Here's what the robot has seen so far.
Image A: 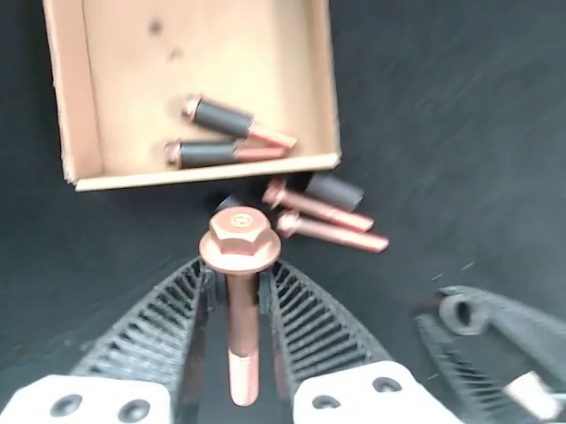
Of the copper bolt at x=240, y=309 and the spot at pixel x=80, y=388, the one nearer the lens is the spot at pixel x=80, y=388.
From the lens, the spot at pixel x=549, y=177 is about 273 mm away.
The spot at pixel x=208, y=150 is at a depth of 244 mm.
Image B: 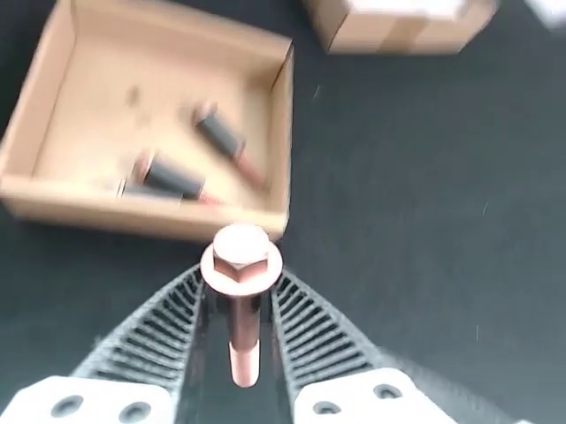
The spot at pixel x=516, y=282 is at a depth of 351 mm.
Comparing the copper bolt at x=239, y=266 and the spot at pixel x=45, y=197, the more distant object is the spot at pixel x=45, y=197.
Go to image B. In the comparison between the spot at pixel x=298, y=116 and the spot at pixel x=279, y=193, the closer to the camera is the spot at pixel x=279, y=193.
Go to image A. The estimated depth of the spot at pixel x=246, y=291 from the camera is 120 mm.
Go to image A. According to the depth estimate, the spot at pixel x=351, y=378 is 77 mm from the camera.
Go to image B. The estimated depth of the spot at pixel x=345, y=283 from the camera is 289 mm.
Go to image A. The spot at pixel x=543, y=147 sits 272 mm from the camera.
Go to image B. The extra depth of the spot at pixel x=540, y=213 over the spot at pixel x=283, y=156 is 122 mm.
